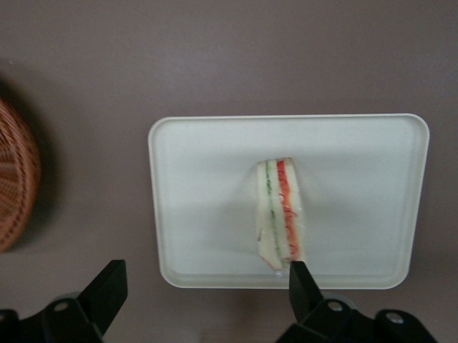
(1) Is the gripper currently to the right of the sandwich, so that it must move left? Answer yes or no.
Solution: no
(2) Would a move to the left bring the gripper in line with the tray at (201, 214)? Answer yes or no.
Solution: yes
(3) Along the gripper's axis, how far is the sandwich ahead of the jaws? Roughly is fine. Write numbers in words.
Solution: one hundred seventy-nine millimetres
(4) What's the approach-axis offset to the tray from the fingertips? Roughly is fine. Write numbers in words.
Solution: two hundred forty-nine millimetres
